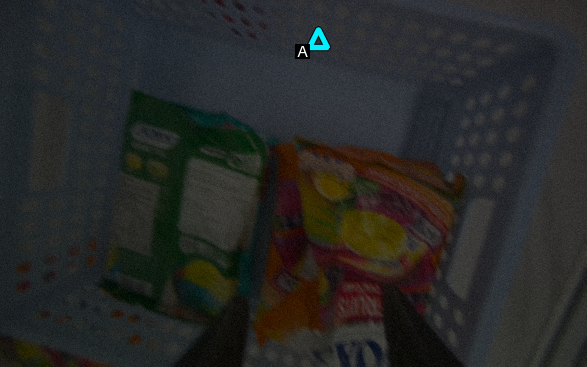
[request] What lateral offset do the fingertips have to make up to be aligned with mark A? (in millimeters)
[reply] 12 millimetres right
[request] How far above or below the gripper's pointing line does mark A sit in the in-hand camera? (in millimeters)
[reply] 110 millimetres up
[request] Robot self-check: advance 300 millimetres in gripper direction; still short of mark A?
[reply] No
